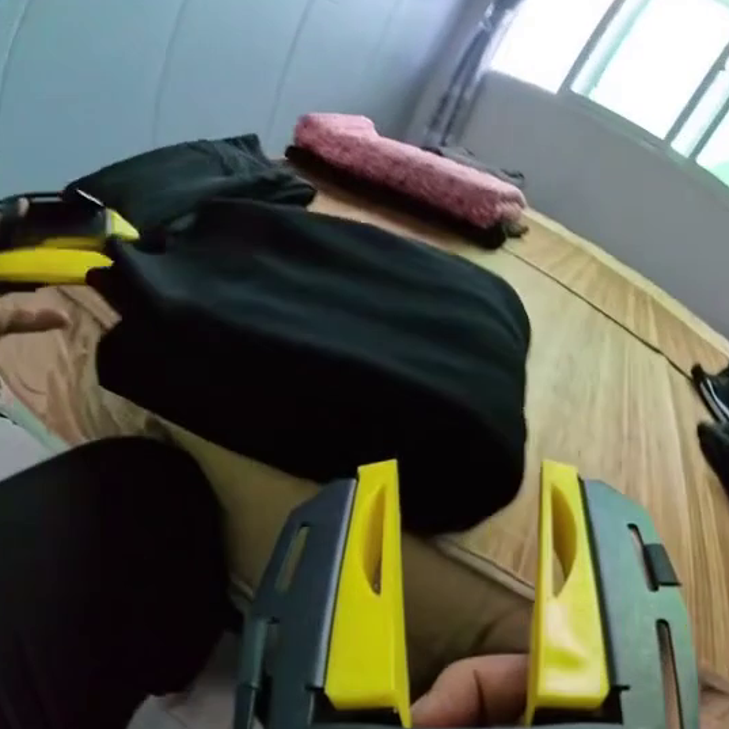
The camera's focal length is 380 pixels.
What's the distance from my viewpoint to the spot at pixel <608, 410>?
[A] 282 millimetres
[B] 424 millimetres
Answer: [B]
What's the distance from my viewpoint to the spot at pixel <412, 568>?
[A] 227 millimetres
[B] 476 millimetres
Answer: [A]
What's the distance from my viewpoint to the spot at pixel <509, 626>?
[A] 282 millimetres
[B] 141 millimetres
[C] 399 millimetres
[D] 200 millimetres
Answer: [D]
